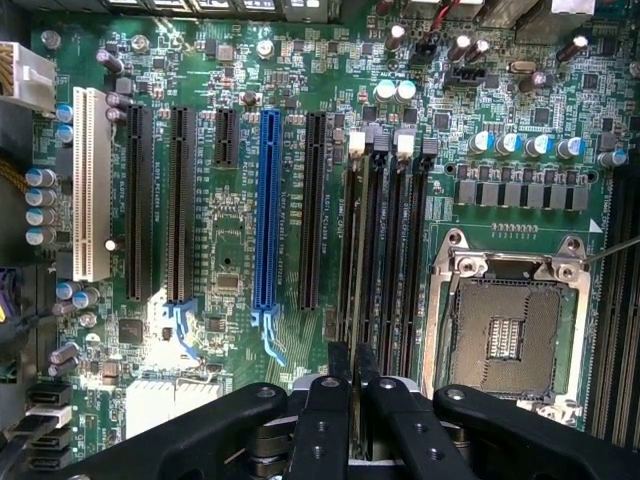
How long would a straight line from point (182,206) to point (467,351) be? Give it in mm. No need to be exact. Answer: Approximately 152 mm
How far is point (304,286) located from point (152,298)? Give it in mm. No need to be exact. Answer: Approximately 77 mm
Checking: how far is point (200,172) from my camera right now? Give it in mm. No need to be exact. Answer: Approximately 188 mm
